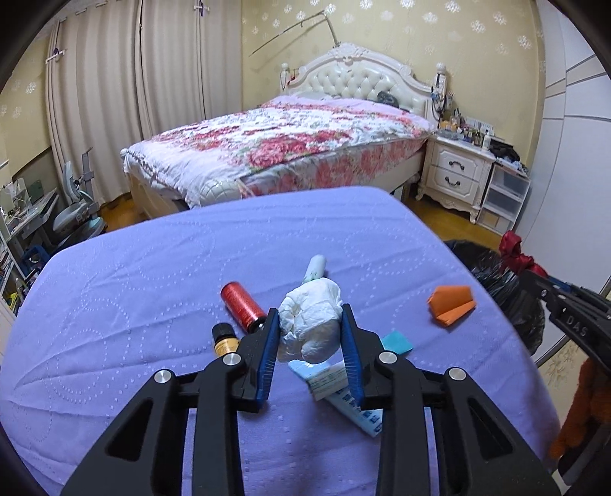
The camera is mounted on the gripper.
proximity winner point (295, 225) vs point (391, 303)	point (391, 303)
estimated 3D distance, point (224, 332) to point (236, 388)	4.7 inches
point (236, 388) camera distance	2.5 inches
